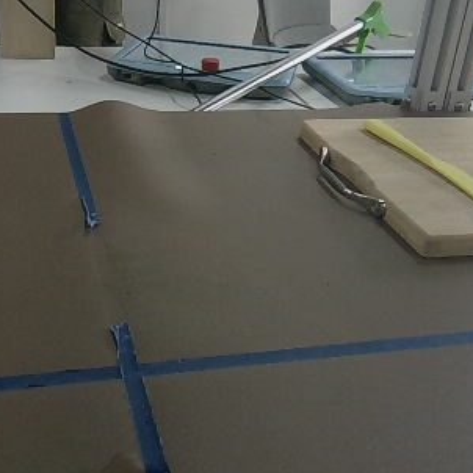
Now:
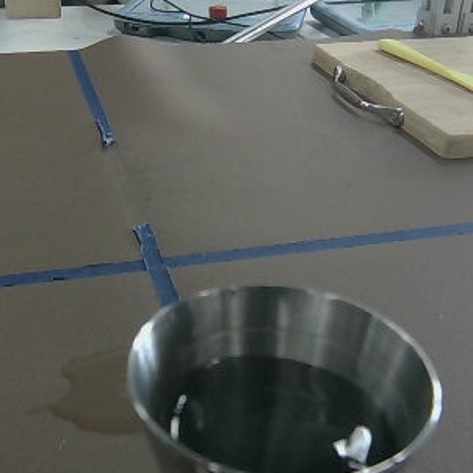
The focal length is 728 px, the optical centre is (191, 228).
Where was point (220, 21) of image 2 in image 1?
[212, 73]
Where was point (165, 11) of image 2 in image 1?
[158, 60]
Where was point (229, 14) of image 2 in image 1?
[221, 67]
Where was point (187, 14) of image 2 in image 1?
[179, 65]
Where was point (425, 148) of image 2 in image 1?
[405, 243]
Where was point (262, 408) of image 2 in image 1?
out of view
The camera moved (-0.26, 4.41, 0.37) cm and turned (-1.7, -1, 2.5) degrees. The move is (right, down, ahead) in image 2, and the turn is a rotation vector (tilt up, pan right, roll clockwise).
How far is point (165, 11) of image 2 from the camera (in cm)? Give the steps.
Same point in image 1: (158, 60)
Lens distortion: small
Corrected for the turn = (158, 60) rotated by (1.7, 1, -2.5) degrees = (163, 39)
Disparity in y = 39 − 11 = 28 px
Pixels from centre = 39 − 228 = -189 px
Depth = (focal length × move down − pixels from centre × move ahead) / disparity = (728 × 4.41 − (-189) × 0.37) / 28 = (3210.48 − (-69.93)) / 28 = 3280.41 / 28 = 117.2 cm
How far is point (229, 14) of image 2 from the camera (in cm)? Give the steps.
Same point in image 1: (221, 67)
Lens distortion: small
Corrected for the turn = (221, 67) rotated by (1.7, 1, -2.5) degrees = (226, 43)
Disparity in y = 43 − 14 = 29 px
Pixels from centre = 43 − 228 = -185 px
Depth = (focal length × move down − pixels from centre × move ahead) / disparity = (728 × 4.41 − (-185) × 0.37) / 29 = (3210.48 − (-68.45)) / 29 = 3278.93 / 29 = 113.1 cm
